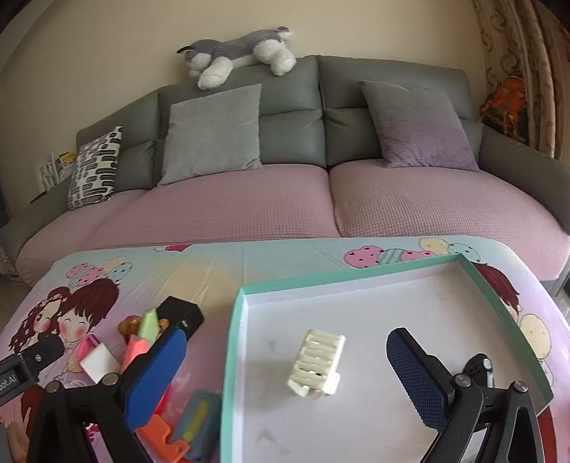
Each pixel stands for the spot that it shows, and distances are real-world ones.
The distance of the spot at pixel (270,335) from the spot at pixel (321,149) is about 0.82 meters.
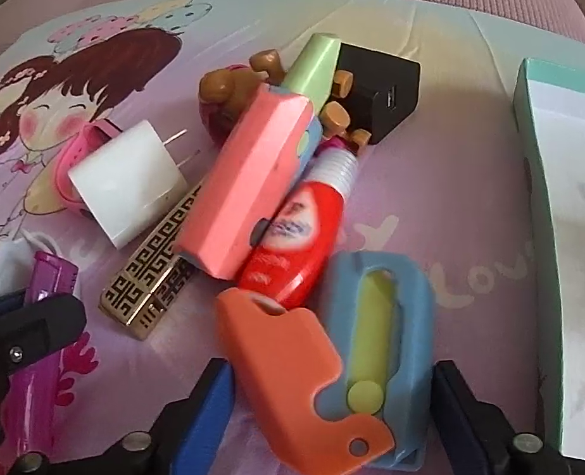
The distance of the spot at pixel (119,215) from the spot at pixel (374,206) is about 0.11 meters.
